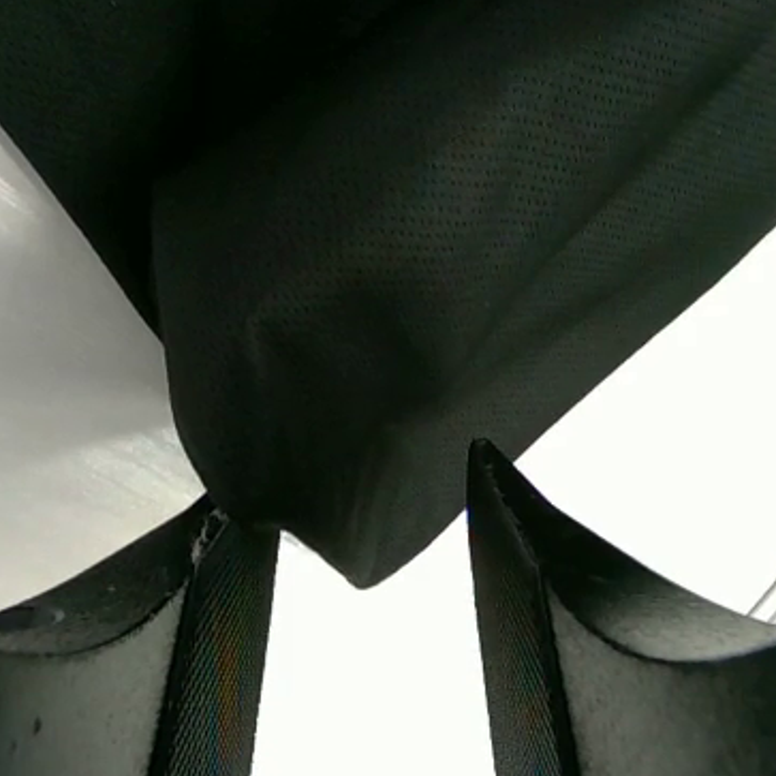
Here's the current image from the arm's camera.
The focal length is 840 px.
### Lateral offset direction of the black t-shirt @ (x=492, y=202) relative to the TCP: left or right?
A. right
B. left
A. right

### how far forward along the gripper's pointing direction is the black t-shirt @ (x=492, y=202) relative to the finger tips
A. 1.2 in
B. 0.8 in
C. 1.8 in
B. 0.8 in

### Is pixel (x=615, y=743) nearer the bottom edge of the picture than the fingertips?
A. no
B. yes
B. yes

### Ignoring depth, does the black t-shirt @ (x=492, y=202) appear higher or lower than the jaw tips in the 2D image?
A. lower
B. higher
B. higher

